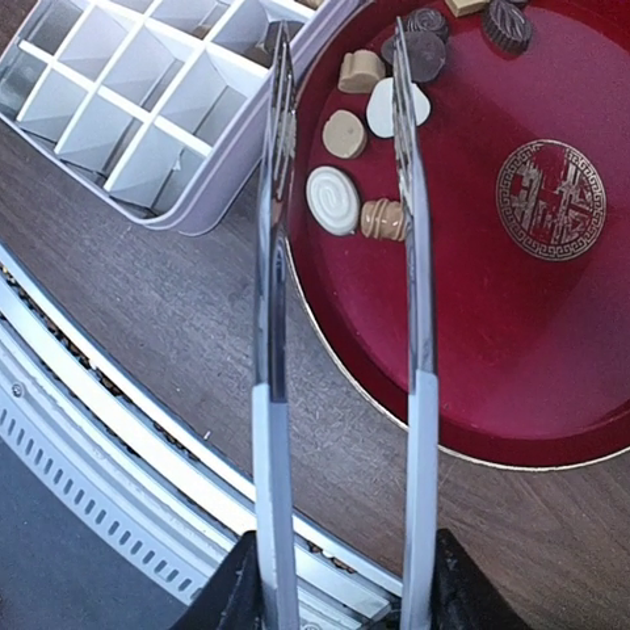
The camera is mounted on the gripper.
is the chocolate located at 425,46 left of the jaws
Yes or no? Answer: no
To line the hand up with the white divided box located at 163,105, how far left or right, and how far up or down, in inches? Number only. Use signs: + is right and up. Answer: (-3.5, 4.1)
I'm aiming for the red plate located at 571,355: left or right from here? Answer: right
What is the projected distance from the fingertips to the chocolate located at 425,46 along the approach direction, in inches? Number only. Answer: 7.4
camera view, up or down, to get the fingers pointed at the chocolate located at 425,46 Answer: up
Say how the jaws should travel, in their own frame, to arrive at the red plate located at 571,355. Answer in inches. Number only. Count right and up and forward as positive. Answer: (5.3, -1.2, 5.7)
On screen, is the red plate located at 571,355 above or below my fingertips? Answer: above
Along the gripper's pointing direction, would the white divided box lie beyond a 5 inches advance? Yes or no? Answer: yes
